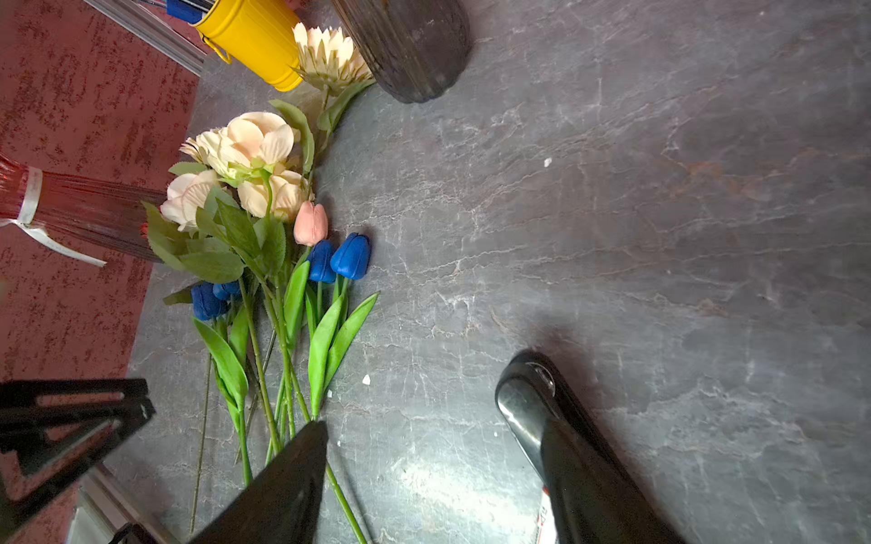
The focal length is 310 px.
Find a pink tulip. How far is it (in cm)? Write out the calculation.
Location: (310, 227)
Edges: (306, 245), (316, 205)
Span in the image = sqrt((316 - 306)**2 + (245 - 205)**2) = 41 px
Actual span ~ 4.2 cm
Depth = focal length * actual span / span in the image = 310 * 4.2 / 41 = 31.8 cm
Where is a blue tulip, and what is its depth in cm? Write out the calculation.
Location: (349, 261)
Edges: (344, 276), (360, 234)
Span in the image = sqrt((360 - 344)**2 + (276 - 234)**2) = 45 px
Actual span ~ 4.2 cm
Depth = focal length * actual span / span in the image = 310 * 4.2 / 45 = 28.9 cm
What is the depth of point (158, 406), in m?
0.454
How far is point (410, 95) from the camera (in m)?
0.302
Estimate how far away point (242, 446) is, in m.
0.322
